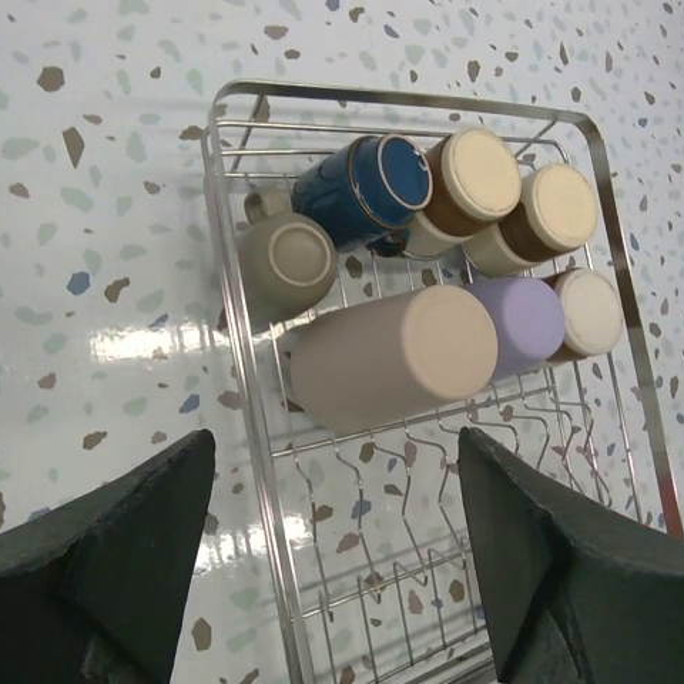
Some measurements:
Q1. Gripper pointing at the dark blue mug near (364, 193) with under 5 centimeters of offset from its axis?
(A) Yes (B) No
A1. (B)

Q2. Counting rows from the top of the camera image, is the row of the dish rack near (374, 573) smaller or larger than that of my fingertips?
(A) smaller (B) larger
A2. (B)

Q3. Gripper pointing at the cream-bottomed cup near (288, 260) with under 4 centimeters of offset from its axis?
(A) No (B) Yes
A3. (A)

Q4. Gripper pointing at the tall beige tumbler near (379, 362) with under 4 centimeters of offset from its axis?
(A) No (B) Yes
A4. (A)

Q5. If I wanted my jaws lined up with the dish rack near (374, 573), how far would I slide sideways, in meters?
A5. Right by 0.013 meters

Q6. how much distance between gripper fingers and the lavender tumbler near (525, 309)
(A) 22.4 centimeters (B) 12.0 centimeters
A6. (A)

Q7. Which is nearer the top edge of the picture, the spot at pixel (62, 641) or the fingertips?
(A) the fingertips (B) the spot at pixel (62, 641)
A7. (A)

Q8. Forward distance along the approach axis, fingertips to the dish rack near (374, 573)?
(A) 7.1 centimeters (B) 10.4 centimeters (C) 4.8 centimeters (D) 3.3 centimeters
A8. (A)

